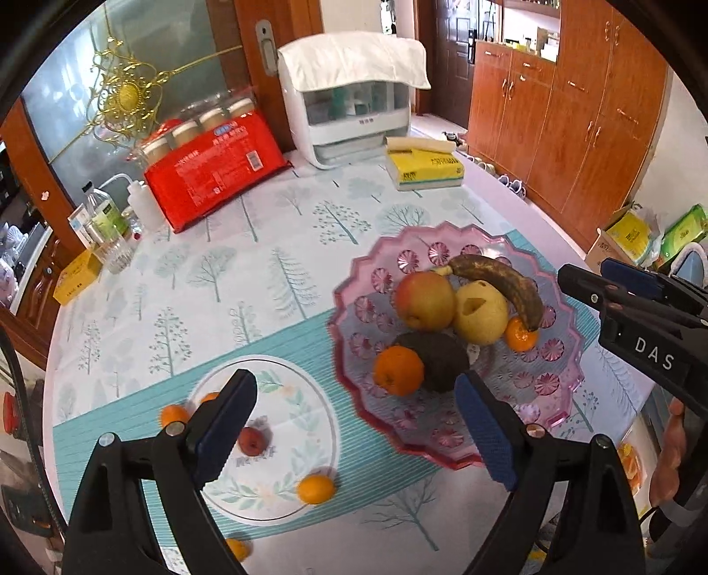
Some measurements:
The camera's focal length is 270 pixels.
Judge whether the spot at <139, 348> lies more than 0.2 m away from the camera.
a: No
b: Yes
b

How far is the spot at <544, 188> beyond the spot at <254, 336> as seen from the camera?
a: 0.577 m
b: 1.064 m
b

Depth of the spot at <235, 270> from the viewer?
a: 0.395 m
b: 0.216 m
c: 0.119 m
a

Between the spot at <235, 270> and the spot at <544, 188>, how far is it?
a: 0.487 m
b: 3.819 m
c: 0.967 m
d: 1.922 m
d

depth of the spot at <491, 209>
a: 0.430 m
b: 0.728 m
a

